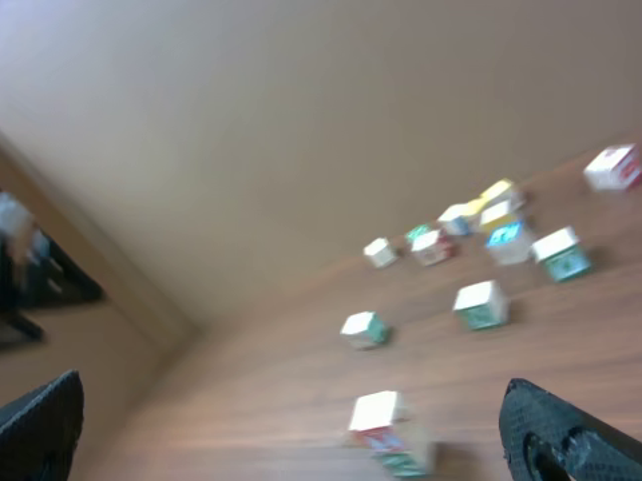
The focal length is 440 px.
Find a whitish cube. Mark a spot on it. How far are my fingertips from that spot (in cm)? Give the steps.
Where the fingertips would meet: at (291, 398), depth ≈ 9.5 cm
Whitish cube: at (508, 241), depth ≈ 43.8 cm
Ahead = object depth - fingertip depth = 43.8 - 9.5 = 34.3 cm
Right of the fingertips ≈ 22.0 cm
Down from the fingertips ≈ -3.3 cm
Total distance = √(ahead² + right² + down²) = √(34.3² + 22.0² + (-3.3)²) = 40.9 cm
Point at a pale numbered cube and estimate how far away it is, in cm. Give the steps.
Location: (387, 429)
Opposite edges: (372, 451), (416, 420)
Size in the image = √((416 - 372)² + (451 - 420)²) = 54 px
True size ≈ 4.0 cm
Depth = focal length × true size / size in the image = 440 × 4.0 / 54 = 32.6 cm
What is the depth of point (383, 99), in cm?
59.9
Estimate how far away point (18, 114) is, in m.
0.950
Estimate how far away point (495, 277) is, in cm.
45.3
